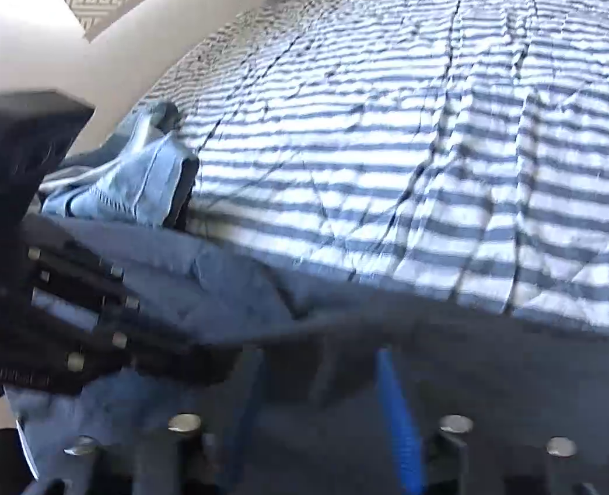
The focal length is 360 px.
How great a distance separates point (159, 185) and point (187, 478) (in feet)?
0.816

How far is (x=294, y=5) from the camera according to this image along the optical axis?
2.175 feet

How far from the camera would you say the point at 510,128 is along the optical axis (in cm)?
21.9

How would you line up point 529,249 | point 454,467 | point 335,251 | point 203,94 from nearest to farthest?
point 454,467 → point 529,249 → point 335,251 → point 203,94

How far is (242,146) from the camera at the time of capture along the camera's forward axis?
1.193 ft

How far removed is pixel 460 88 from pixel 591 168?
13.6 cm

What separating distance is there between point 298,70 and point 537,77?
286 mm

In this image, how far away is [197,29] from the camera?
2.500 ft

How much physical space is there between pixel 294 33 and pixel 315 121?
306 millimetres

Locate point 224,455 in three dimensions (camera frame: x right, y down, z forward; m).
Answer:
(-0.017, 0.043, 0.066)

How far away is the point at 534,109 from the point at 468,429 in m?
0.248

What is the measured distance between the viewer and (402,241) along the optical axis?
0.211 metres

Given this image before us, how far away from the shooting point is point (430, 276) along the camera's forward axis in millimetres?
190

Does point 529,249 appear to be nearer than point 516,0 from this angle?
Yes

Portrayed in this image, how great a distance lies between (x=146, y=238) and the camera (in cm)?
26.4

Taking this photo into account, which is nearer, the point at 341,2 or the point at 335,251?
the point at 335,251

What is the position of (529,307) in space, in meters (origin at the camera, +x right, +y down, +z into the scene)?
(0.113, 0.029, 0.156)

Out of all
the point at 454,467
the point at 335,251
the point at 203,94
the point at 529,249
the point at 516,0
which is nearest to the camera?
the point at 454,467

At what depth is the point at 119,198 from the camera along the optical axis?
28.2 cm

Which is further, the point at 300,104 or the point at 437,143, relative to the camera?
the point at 300,104

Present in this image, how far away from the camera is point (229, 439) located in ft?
0.230

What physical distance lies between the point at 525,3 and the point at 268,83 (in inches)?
14.10

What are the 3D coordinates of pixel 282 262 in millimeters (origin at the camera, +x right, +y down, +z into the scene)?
(-15, 10, 244)
